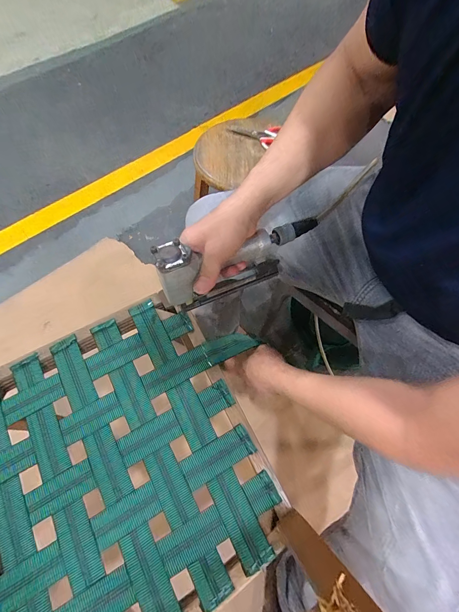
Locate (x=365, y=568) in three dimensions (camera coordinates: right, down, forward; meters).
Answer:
(0.174, 0.335, 0.381)

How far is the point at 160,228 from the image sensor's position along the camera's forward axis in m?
1.195

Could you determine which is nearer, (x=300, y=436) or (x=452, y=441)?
(x=452, y=441)

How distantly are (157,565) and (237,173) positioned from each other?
0.756m

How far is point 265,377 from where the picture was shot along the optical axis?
522 mm

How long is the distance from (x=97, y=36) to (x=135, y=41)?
42.9 cm

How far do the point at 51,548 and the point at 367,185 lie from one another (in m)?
0.698

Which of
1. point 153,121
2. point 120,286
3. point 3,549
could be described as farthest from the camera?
point 153,121

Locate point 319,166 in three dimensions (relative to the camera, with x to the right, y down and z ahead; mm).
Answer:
(122, -189, 403)

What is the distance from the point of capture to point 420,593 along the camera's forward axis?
0.340m

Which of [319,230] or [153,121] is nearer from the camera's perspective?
[319,230]

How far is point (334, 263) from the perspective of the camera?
1.599ft

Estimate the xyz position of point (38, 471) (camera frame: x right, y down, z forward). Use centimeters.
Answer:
(-28.5, 24.6, 44.3)

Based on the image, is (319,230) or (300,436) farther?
(300,436)

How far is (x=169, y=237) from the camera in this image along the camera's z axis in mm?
1140

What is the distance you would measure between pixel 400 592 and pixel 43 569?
448 mm

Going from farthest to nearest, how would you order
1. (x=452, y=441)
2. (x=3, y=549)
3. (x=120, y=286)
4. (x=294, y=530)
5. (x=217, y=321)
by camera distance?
(x=120, y=286)
(x=217, y=321)
(x=3, y=549)
(x=294, y=530)
(x=452, y=441)

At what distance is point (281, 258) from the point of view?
1.710 ft

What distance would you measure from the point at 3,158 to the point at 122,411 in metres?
1.350

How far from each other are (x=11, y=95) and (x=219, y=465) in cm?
190.1

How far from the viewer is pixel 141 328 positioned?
547 mm

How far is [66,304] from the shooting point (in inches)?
39.58

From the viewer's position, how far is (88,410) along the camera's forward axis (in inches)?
18.97
